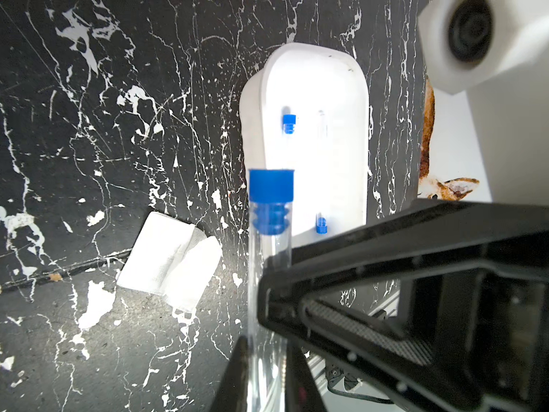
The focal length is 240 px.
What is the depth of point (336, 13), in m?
0.335
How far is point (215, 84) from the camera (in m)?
0.250
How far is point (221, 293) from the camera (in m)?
0.293
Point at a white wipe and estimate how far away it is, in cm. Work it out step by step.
Position in the image: (172, 260)
Edge pixels: (134, 244), (209, 281)
Size in the image = √((209 - 134)² + (281 - 244)²) = 84 px
Actual size ≈ 8.2 cm
Distance = focal length × actual size / size in the image = 240 × 8.2 / 84 = 23.4 cm
